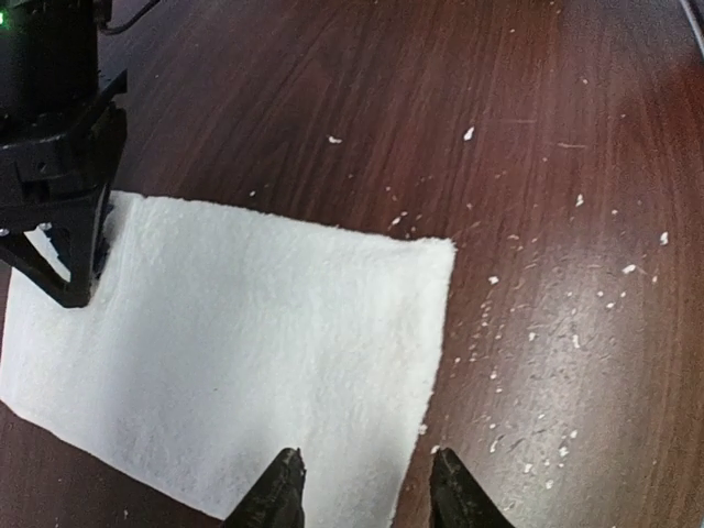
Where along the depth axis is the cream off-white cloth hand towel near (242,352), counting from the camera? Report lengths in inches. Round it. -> Somewhere near 6 inches.
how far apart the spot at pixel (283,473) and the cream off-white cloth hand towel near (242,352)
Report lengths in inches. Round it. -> Roughly 3 inches.
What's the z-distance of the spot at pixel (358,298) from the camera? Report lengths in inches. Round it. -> Estimated at 6 inches.
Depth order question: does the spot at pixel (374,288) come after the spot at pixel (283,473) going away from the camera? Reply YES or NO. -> YES
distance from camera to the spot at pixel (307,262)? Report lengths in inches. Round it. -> I'd say 6 inches.
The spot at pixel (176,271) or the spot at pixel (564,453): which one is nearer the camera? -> the spot at pixel (564,453)
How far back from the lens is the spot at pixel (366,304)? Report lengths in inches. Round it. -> Roughly 6 inches.
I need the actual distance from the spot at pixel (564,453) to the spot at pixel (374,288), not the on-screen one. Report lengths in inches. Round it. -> Around 4 inches.
